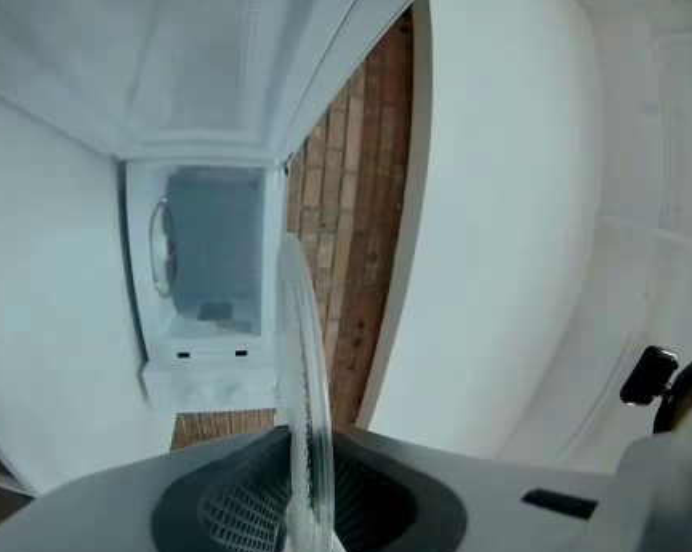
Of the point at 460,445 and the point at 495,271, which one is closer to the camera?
the point at 495,271

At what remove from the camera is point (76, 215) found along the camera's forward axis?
0.585 feet

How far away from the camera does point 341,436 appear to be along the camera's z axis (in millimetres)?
87

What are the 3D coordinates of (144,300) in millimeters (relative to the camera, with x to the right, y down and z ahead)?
(-335, 34, 318)

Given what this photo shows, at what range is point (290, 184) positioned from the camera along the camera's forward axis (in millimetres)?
683

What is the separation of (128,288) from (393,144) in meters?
0.85

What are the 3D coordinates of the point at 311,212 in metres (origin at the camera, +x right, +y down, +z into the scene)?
(-0.100, -0.197, 0.728)

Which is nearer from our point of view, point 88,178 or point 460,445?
point 88,178

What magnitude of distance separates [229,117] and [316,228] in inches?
21.52

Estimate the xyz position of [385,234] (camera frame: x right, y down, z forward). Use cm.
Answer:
(13.7, -14.4, 85.3)

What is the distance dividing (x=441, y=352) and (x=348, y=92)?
98.5 cm

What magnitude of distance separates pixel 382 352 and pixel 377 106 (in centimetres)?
84.1

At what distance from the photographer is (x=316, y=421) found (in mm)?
90

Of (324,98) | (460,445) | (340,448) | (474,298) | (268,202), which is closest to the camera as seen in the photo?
(340,448)

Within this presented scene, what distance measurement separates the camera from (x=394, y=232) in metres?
0.87

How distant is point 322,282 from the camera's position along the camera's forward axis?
800 mm

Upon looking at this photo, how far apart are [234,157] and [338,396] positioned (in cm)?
95.0

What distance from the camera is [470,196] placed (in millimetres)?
798

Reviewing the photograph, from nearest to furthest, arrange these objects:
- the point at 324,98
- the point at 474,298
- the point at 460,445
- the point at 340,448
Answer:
the point at 340,448
the point at 324,98
the point at 474,298
the point at 460,445

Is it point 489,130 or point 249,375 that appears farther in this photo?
point 489,130

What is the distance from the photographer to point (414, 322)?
0.83 meters

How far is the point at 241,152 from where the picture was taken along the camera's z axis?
0.29 meters

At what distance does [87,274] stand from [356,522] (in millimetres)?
385
